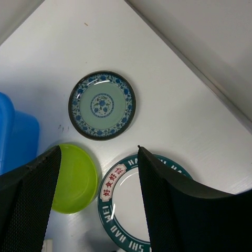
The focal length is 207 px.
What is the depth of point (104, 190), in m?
0.42
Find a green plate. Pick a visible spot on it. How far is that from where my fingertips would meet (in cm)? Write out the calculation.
Where the fingertips would meet: at (98, 151), depth: about 14.9 cm
Green plate: at (73, 179), depth: about 45.6 cm
Forward = object depth - fingertip depth = 45.6 - 14.9 = 30.7 cm
Right of the fingertips: about -6.8 cm
Down from the fingertips: about 10.2 cm
Distance = sqrt(forward^2 + right^2 + down^2) = sqrt(30.7^2 + (-6.8)^2 + 10.2^2) = 33.1 cm
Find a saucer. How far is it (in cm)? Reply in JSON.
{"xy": [102, 105], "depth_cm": 45.1}
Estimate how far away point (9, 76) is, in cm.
52.8
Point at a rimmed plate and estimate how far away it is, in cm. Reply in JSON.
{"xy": [131, 201], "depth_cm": 41.9}
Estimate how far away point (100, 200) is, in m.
0.42
